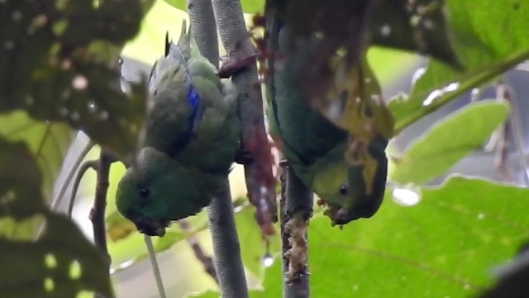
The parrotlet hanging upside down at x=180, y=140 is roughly 5 cm across.
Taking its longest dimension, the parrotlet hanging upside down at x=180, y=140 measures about 11 cm.
